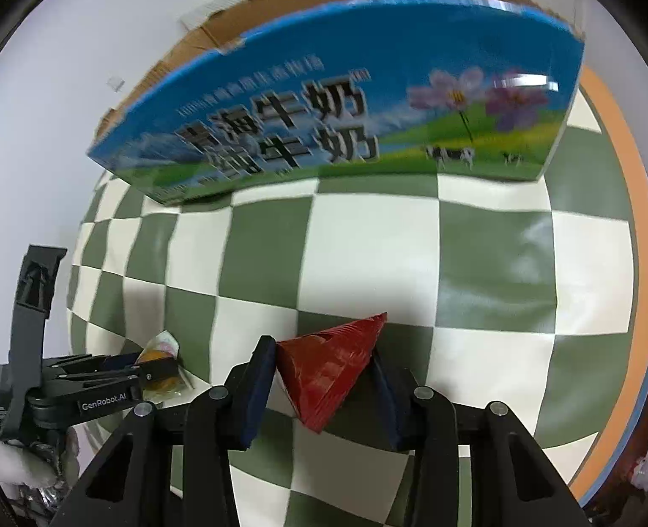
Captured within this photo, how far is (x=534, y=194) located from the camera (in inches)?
4.73

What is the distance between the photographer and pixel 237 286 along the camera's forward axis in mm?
175

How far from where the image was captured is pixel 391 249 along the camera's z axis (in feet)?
0.450

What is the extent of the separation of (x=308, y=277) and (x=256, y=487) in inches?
6.23

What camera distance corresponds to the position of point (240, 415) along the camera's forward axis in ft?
0.220

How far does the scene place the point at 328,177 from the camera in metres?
0.164

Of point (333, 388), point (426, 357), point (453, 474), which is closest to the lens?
point (453, 474)

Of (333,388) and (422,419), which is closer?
(422,419)

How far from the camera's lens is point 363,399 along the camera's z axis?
5.21 inches

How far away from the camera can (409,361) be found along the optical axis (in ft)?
0.397

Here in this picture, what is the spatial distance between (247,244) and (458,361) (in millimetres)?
151

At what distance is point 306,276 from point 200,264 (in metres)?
0.098

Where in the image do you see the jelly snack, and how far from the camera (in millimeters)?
(161, 351), 161 millimeters

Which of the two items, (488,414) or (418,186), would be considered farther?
(418,186)

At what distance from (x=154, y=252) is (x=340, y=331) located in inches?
8.18

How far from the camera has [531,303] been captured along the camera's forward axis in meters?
0.104

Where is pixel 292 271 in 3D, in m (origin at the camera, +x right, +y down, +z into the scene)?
(-0.019, 0.005, 0.159)

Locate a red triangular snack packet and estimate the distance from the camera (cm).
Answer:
(330,365), 9.8 cm

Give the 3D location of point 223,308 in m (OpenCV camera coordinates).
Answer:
(-0.072, 0.032, 0.176)
